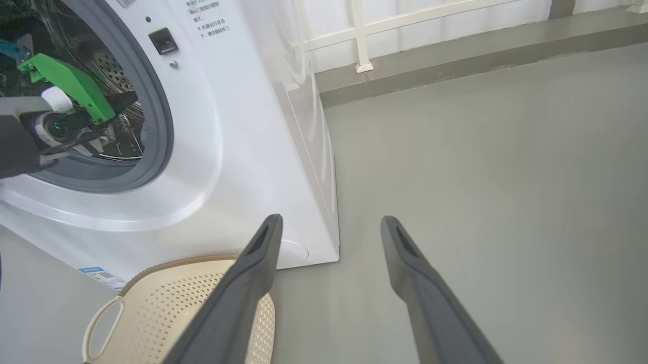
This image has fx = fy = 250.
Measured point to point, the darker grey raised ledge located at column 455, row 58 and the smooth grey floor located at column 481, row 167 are 55.2 centimetres apart.
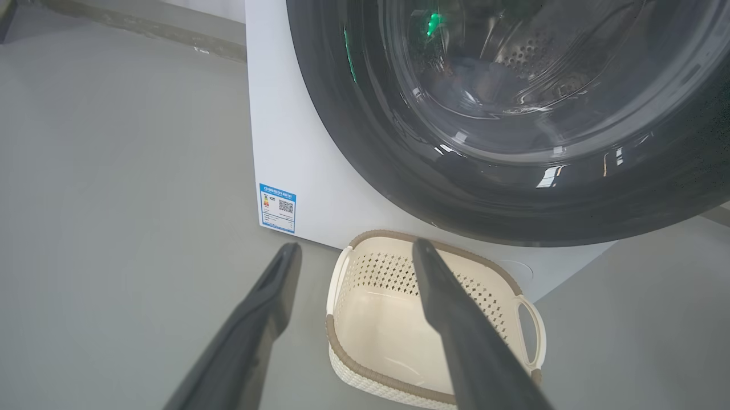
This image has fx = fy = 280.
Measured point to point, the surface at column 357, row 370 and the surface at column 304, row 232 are 27.3 centimetres apart.
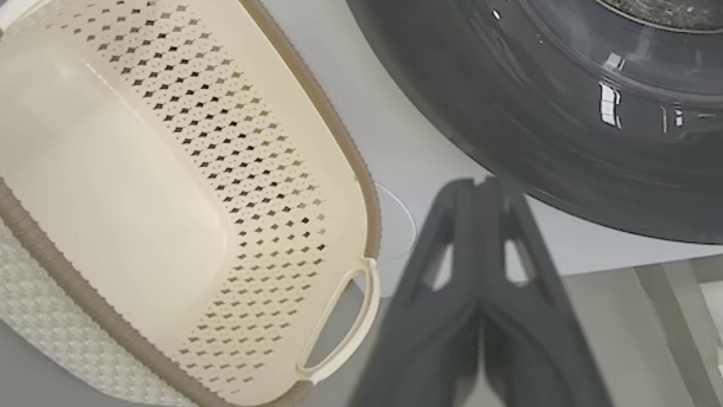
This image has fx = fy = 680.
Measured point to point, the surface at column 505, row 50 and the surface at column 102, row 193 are 30.2 centimetres apart.
